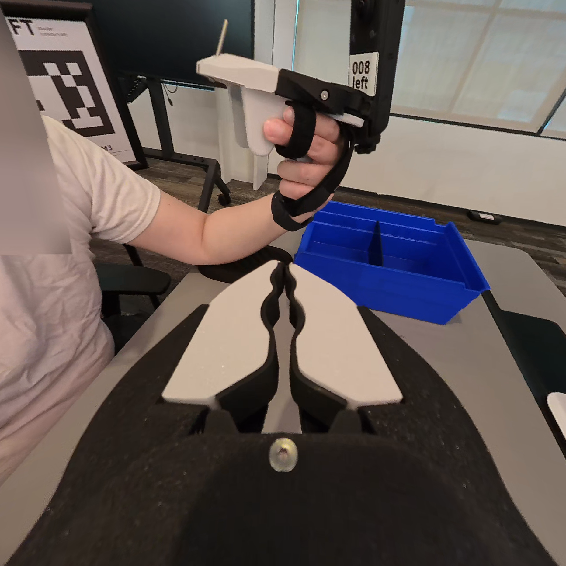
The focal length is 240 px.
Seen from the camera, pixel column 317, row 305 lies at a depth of 4 in.
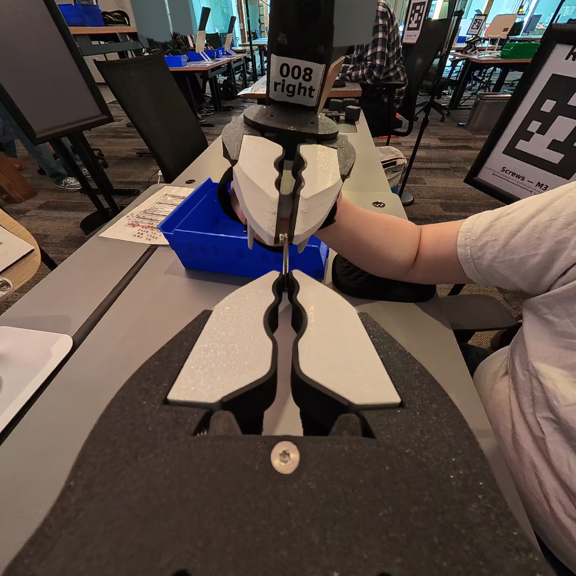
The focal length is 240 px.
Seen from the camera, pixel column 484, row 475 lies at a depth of 2 in.
